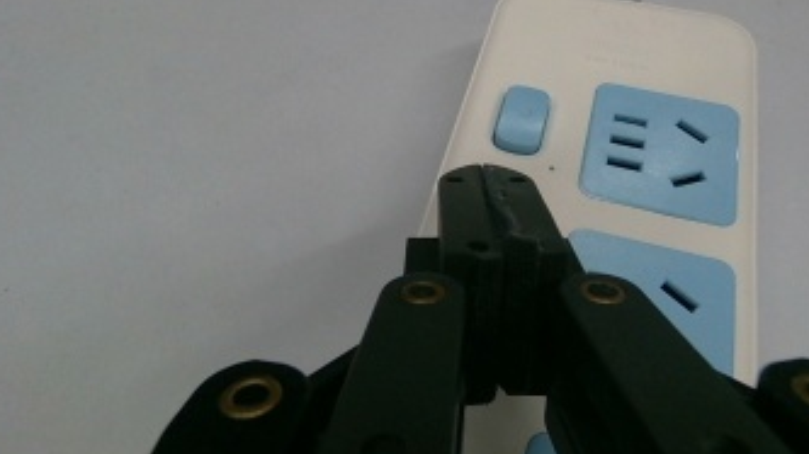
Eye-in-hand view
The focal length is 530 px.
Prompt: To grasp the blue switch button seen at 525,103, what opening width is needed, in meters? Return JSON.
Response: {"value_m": 0.011}

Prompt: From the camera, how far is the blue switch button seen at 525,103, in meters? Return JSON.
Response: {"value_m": 0.127}

